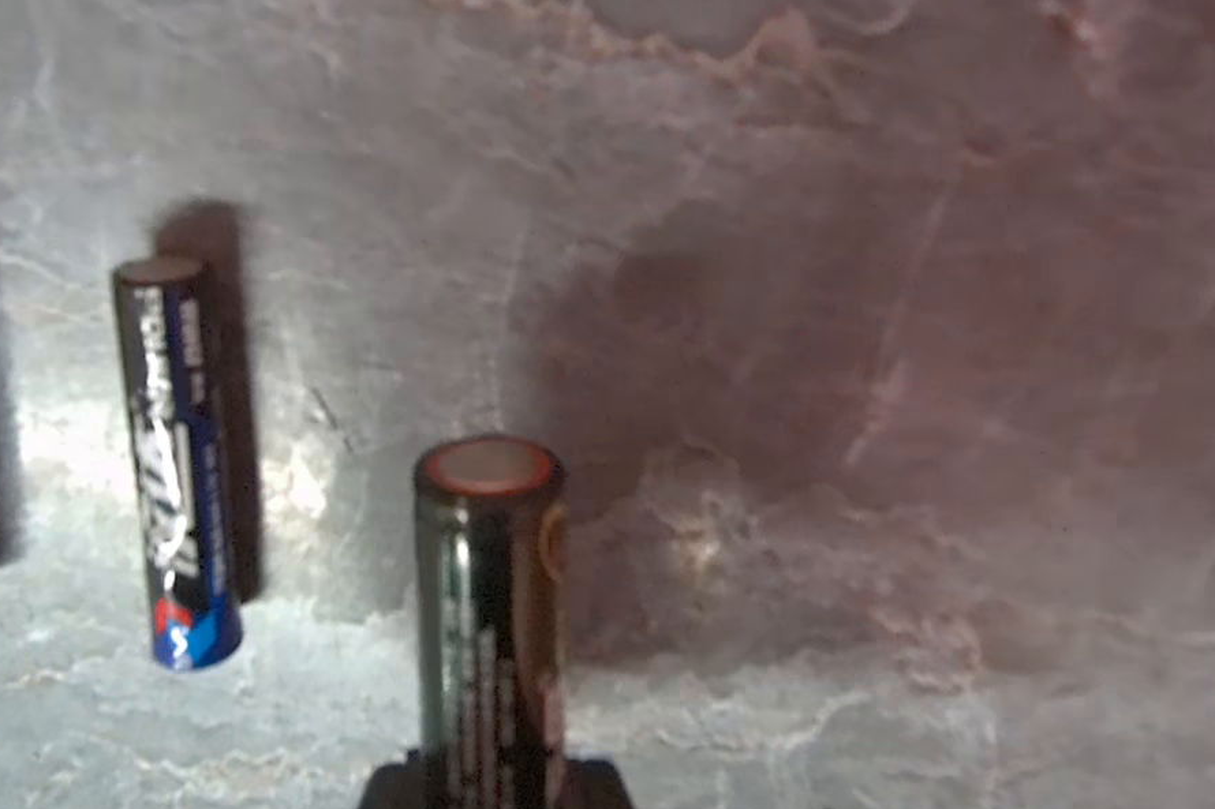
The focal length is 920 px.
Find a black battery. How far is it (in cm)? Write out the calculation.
Position in the image: (492, 515)
Edge pixels: (423, 714), (561, 714)
Size in the image = 561 - 423 = 138 px
True size: about 1.2 cm
Distance from the camera = focal length * true size / size in the image = 920 * 1.2 / 138 = 8.0 cm
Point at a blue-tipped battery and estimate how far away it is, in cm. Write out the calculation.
Position in the image: (172, 396)
Edge pixels: (158, 257), (203, 665)
Size in the image = sqrt((203 - 158)^2 + (665 - 257)^2) = 410 px
True size: about 4.2 cm
Distance from the camera = focal length * true size / size in the image = 920 * 4.2 / 410 = 9.4 cm
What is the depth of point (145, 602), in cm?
11.0
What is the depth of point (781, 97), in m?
0.089
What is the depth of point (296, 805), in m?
0.118
